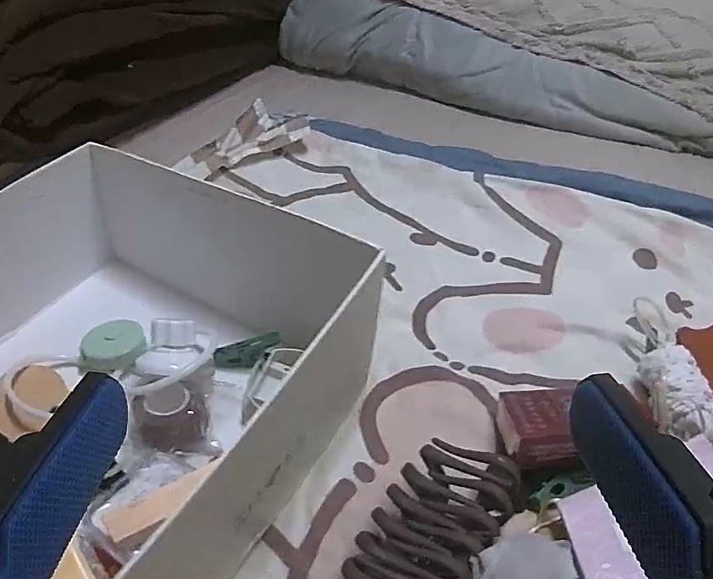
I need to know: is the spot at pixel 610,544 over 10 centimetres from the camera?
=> yes
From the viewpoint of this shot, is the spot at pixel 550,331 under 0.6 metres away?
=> yes
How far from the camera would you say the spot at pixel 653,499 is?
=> Roughly 7.4 centimetres from the viewpoint.
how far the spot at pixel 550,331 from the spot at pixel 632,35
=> Roughly 54.7 centimetres.
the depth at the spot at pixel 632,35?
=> The camera is 64.0 centimetres from the spot at pixel 632,35.
